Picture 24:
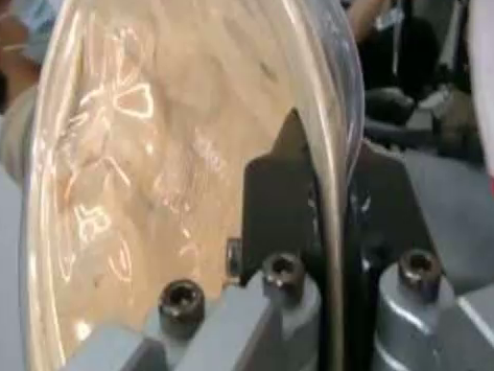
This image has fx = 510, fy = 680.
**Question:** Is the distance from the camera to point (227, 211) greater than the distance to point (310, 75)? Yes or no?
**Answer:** Yes.

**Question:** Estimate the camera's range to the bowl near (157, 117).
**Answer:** 20.9 centimetres.

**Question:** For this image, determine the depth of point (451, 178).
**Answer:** 99.6 centimetres.

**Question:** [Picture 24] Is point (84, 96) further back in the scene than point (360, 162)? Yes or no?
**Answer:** Yes.

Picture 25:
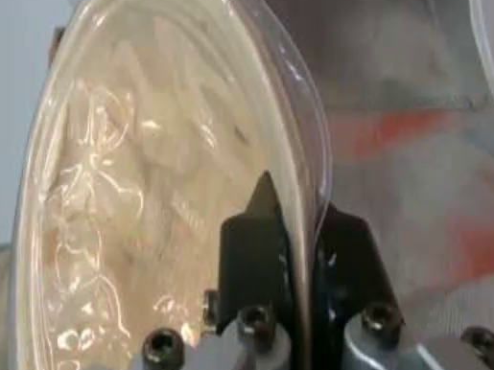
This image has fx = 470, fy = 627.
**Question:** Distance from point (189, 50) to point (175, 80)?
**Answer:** 1.6 centimetres.

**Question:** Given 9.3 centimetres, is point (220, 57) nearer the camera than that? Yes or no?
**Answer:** No.

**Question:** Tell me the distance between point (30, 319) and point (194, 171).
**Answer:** 9.9 centimetres.

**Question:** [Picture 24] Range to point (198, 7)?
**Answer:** 18.3 centimetres.

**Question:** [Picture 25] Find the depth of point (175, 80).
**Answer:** 18.7 centimetres.

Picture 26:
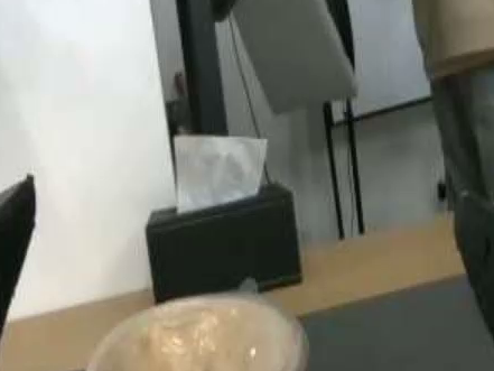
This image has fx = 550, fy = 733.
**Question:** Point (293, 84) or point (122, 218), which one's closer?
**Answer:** Point (122, 218).

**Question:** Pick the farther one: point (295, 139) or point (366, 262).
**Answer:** Point (295, 139).

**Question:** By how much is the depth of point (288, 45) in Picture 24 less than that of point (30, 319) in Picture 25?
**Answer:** 8.4 centimetres.

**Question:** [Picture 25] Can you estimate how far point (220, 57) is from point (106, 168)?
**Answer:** 8.4 centimetres.

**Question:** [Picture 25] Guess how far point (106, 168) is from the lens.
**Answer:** 21.6 centimetres.

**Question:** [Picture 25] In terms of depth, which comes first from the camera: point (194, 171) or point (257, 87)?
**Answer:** Point (257, 87).

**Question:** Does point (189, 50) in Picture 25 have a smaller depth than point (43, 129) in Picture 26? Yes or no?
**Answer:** Yes.

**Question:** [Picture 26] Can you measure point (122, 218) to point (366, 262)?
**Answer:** 37.8 centimetres.

